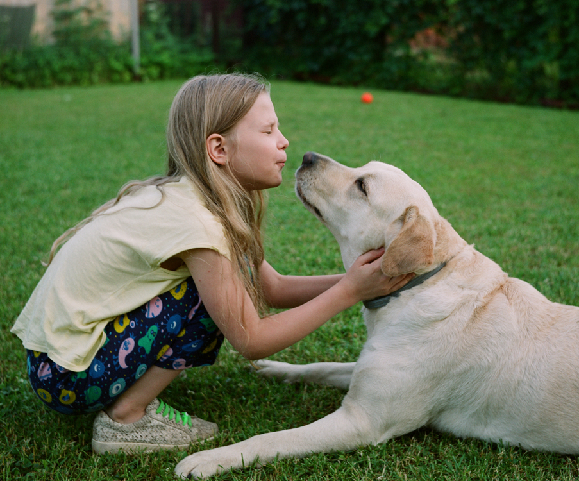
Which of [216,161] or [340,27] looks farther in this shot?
[340,27]

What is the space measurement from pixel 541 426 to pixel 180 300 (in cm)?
150

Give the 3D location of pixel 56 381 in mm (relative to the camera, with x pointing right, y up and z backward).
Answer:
(-939, -571, -2340)

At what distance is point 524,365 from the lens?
227 centimetres

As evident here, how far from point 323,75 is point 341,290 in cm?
1439

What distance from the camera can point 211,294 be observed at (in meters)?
2.26

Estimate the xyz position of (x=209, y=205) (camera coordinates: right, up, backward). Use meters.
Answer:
(-0.33, 0.14, -2.38)

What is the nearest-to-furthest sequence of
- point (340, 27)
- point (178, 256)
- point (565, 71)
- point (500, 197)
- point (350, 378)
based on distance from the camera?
1. point (178, 256)
2. point (350, 378)
3. point (500, 197)
4. point (565, 71)
5. point (340, 27)

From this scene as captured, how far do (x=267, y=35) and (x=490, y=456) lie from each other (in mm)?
16187

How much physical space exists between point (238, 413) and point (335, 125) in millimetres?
7396

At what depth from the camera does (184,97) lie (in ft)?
8.34

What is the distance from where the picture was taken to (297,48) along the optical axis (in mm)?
16641

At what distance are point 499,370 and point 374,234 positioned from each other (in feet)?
2.44

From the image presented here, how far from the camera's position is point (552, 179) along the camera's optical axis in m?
6.36

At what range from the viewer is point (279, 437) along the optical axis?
2279mm

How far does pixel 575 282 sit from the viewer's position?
3.77 metres

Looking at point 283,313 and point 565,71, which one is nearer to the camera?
point 283,313

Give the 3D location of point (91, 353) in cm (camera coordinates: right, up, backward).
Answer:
(-79, -45, -231)

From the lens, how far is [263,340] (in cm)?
234

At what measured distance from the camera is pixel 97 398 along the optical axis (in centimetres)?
236

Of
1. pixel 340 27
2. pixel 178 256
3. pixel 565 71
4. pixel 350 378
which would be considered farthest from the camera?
pixel 340 27

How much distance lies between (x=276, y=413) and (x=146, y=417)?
577 mm

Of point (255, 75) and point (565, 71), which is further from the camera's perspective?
point (565, 71)
